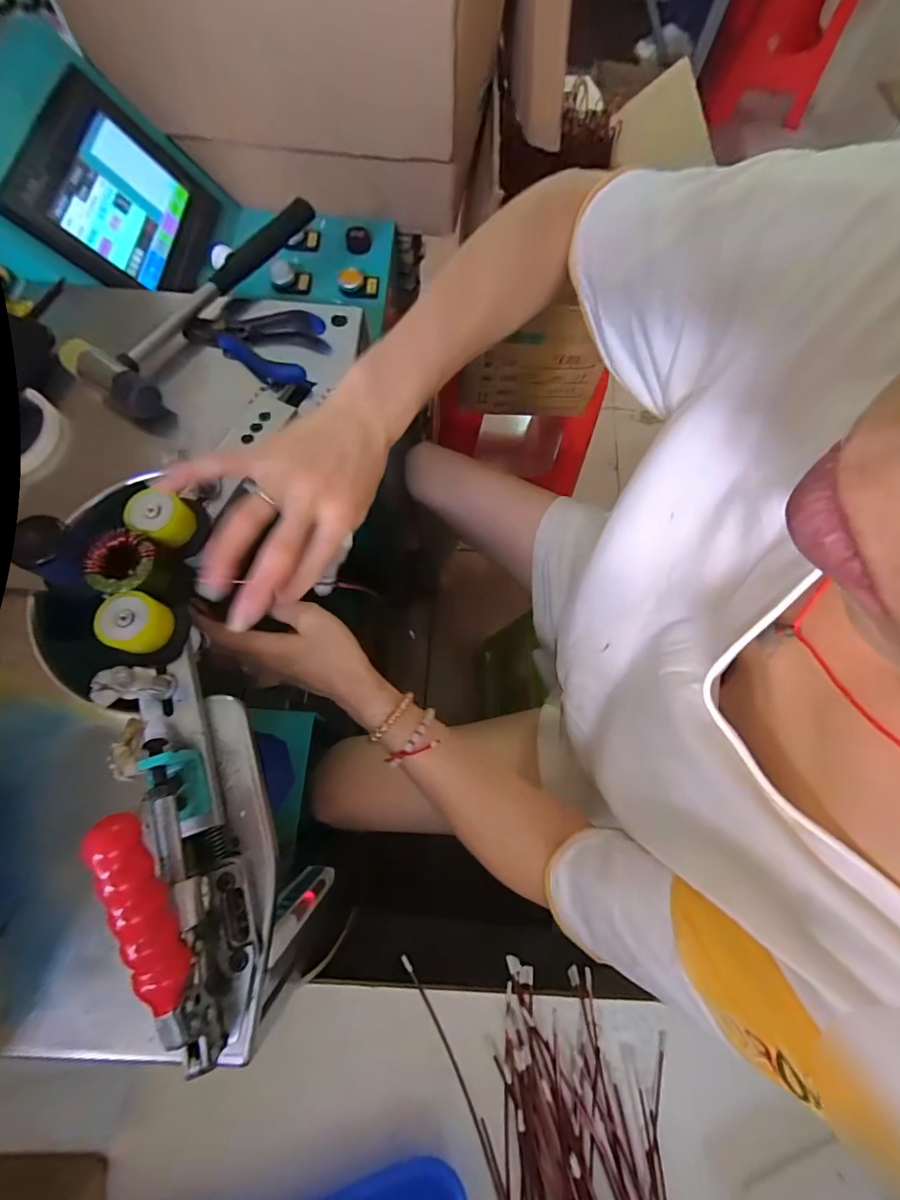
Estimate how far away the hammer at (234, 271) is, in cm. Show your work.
Opposite edges: (63, 366), (314, 210)
True size parallel to the image plane ~ 25.7 cm
Size in pixels = sqrt((314 - 63)**2 + (366 - 210)**2) = 296 px
Focal length ~ 460 px
Distance = focal length * true size / size in pixels = 460 * 25.7 / 296 = 39.9 cm
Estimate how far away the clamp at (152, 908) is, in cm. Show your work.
Opposite edges: (141, 761), (237, 1022)
True size parallel to the image plane ~ 14.0 cm
Size in pixels = sqrt((237 - 141)**2 + (1022 - 761)**2) = 278 px
Distance = focal length * true size / size in pixels = 460 * 14.0 / 278 = 23.2 cm
